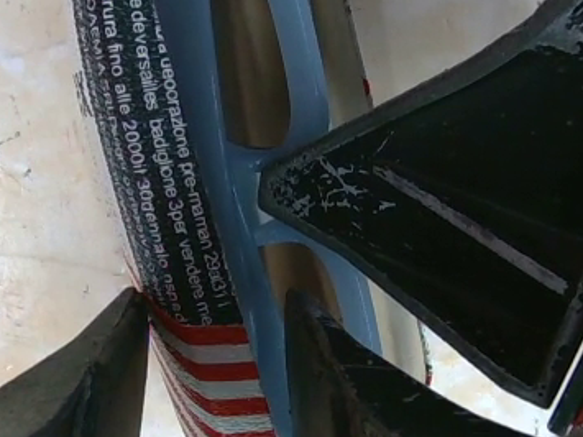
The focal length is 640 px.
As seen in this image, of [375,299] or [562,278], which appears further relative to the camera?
[375,299]

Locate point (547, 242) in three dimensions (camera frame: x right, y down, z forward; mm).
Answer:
(44, 4, 117)

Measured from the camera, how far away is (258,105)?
14.7 cm

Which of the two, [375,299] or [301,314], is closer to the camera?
[301,314]

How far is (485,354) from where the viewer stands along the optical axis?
0.412ft

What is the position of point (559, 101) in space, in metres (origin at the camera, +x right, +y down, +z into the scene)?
(0.043, -0.019, 0.110)

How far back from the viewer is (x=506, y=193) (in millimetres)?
122

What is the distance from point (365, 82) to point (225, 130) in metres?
0.061

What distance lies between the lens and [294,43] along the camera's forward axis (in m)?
0.144

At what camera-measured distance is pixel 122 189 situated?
120mm

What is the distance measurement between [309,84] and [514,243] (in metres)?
0.057

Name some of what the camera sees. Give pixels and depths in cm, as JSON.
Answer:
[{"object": "sunglasses", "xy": [222, 10], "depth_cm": 13.9}]

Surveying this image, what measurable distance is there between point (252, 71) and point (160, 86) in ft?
0.108

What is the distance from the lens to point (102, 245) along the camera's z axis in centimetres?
20.0

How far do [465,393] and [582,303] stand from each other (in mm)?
125

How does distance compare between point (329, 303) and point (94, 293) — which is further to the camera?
point (94, 293)

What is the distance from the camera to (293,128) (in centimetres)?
15.1

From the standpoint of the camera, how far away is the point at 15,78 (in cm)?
18.8
